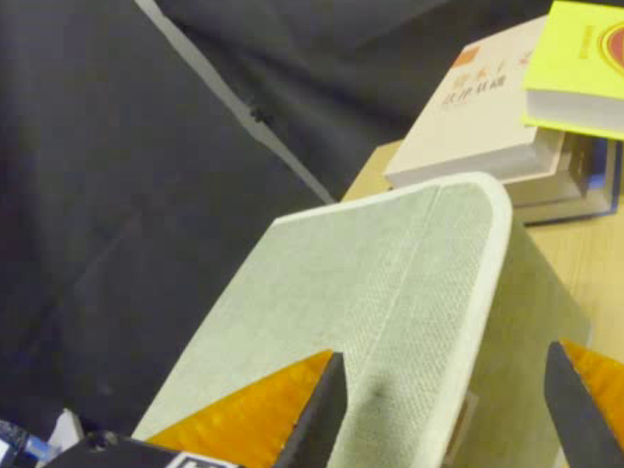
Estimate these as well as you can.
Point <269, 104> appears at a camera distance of 944 millimetres.
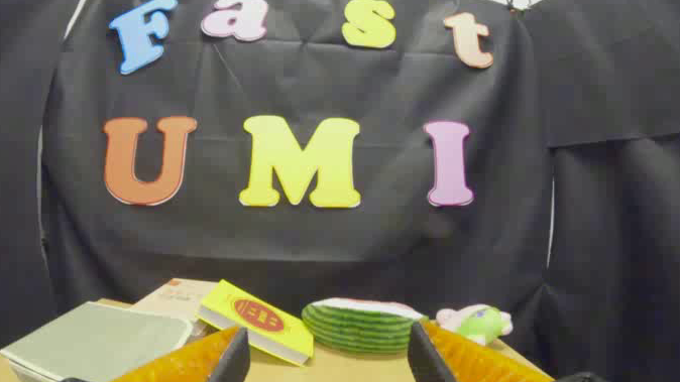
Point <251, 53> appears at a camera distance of 937 millimetres.
